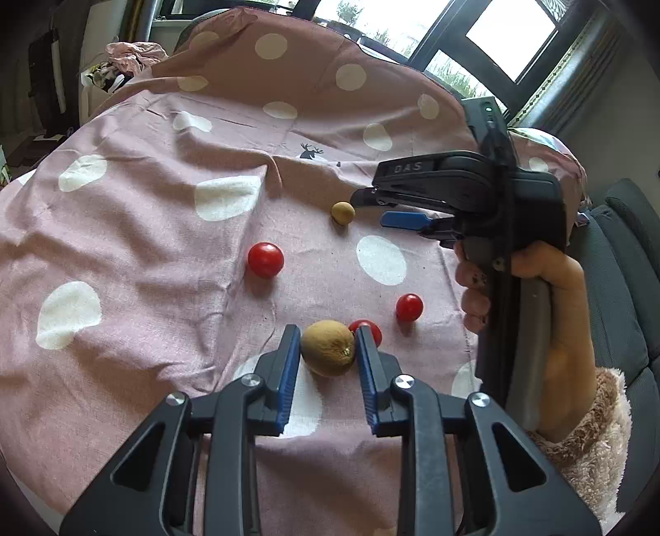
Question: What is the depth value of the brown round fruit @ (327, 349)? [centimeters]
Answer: around 11 centimeters

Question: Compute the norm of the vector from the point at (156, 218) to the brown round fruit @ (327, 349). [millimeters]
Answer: around 189 millimeters

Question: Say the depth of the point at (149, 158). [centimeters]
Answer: around 20 centimeters

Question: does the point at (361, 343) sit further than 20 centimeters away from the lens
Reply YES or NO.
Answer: NO

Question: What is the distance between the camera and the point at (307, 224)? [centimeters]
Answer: around 27 centimeters

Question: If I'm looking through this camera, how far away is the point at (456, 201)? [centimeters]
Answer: around 13 centimeters

